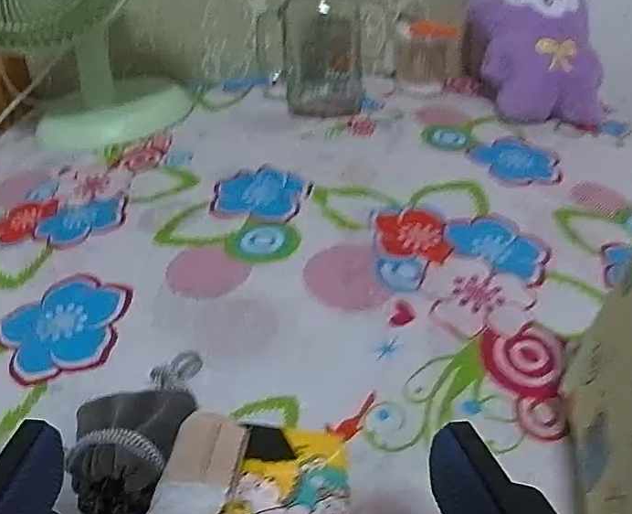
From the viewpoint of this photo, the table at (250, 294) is 32.6 cm away.
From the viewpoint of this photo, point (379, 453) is 23.4 cm away.
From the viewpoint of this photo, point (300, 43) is 50.8 cm away.
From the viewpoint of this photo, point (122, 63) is 65.2 cm away.
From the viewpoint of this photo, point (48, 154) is 51.8 cm away.
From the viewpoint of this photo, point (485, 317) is 30.4 cm away.
